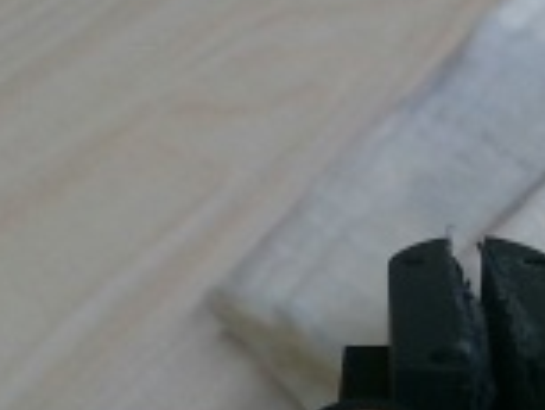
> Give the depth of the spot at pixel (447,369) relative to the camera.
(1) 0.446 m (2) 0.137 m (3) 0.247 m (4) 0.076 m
4
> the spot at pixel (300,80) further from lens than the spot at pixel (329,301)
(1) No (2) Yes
2
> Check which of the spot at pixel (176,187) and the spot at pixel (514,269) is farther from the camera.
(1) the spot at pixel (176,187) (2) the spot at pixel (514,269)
1
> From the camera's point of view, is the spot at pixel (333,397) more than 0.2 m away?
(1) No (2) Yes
1
